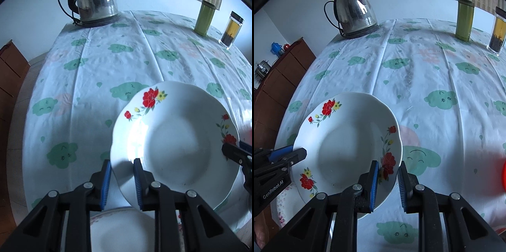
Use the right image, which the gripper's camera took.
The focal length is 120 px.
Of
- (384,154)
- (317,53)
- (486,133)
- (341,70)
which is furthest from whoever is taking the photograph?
(317,53)

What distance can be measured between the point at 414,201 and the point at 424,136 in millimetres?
128

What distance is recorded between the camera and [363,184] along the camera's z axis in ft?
0.270

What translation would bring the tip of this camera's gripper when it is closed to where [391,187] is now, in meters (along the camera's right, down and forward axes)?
(0.002, 0.013, -0.024)

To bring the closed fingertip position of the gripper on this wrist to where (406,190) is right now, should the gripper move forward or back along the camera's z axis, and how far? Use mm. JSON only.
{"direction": "back", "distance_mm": 55}

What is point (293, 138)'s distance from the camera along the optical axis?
24.8cm

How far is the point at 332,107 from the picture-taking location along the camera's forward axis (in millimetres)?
177

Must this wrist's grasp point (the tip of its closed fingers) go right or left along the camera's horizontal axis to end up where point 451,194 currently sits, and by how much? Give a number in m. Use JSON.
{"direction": "right", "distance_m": 0.039}

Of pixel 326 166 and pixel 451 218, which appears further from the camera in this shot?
pixel 326 166

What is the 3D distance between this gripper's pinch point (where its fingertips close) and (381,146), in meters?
0.024

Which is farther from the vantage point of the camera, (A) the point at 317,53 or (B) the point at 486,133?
(A) the point at 317,53

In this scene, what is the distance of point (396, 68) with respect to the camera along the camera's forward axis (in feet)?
0.839

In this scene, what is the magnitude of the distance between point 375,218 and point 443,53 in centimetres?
40.6

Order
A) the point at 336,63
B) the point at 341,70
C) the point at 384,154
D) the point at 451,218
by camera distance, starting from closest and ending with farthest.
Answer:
the point at 451,218
the point at 384,154
the point at 341,70
the point at 336,63

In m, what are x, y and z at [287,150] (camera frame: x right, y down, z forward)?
(-0.152, 0.036, 0.149)

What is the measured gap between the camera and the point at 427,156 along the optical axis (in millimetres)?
164

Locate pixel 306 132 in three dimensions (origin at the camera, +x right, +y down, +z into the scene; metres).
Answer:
(-0.124, 0.008, 0.173)

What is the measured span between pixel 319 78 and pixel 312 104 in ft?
0.336

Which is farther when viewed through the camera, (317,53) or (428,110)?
(317,53)

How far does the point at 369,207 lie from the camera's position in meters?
0.060

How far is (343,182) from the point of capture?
14.4cm

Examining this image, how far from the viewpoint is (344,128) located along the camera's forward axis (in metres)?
0.175

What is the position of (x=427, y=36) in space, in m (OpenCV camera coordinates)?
(0.155, -0.313, 0.304)

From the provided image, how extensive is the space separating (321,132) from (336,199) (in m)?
0.139

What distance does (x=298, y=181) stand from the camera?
5.37 inches

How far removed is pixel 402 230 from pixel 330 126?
7.80 inches

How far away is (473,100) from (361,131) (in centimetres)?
21.9
